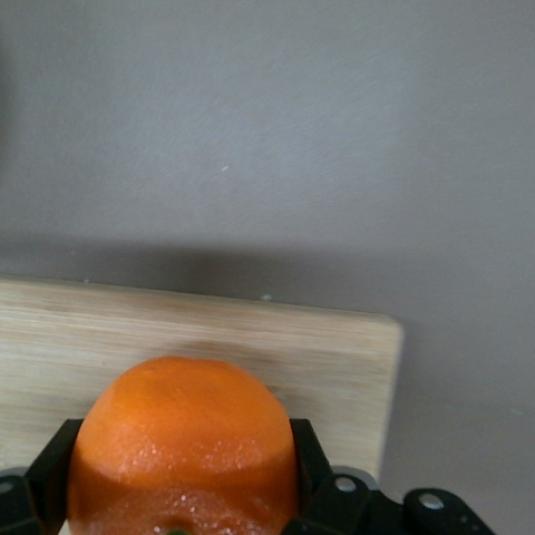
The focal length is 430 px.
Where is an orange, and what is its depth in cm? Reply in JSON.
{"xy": [184, 450], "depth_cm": 11.8}
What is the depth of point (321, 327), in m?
0.190
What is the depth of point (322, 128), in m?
0.191
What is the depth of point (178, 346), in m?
0.191
